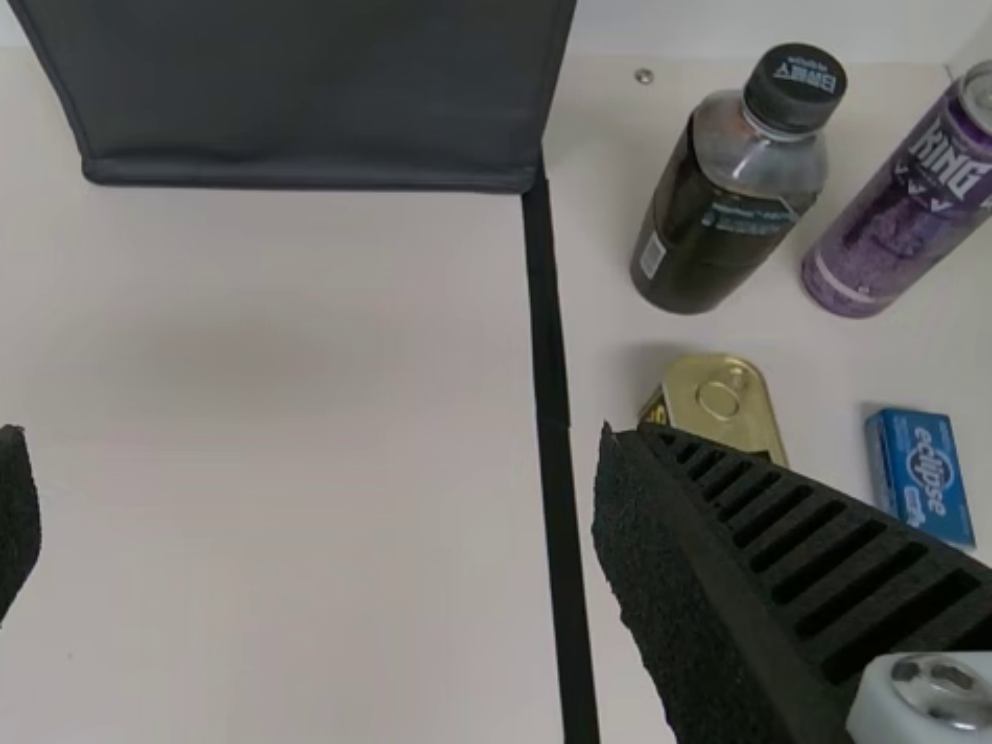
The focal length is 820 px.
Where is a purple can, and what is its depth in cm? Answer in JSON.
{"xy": [928, 187], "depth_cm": 40.4}
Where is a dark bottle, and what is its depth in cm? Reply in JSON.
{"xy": [727, 199], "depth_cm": 40.5}
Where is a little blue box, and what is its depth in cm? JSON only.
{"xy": [924, 477], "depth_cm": 44.2}
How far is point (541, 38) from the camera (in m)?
0.43
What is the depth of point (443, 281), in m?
0.51
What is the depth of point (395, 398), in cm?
47.9
